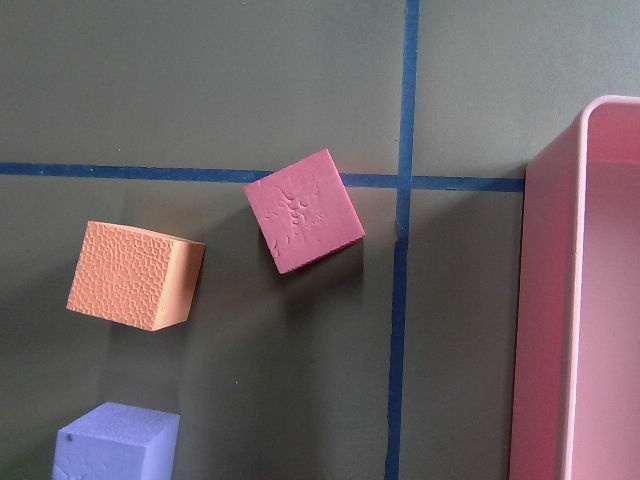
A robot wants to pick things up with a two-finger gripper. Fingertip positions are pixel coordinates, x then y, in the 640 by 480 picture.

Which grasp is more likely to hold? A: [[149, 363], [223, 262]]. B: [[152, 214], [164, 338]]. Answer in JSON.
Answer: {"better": "B", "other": "slips"}

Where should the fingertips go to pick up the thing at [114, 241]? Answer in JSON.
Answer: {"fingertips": [[124, 330], [164, 217]]}

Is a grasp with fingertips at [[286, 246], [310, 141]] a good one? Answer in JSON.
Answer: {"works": false, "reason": "finger_hits_object"}

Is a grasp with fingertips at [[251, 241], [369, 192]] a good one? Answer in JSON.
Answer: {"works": true}

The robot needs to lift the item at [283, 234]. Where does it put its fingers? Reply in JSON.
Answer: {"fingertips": [[255, 239], [362, 190]]}

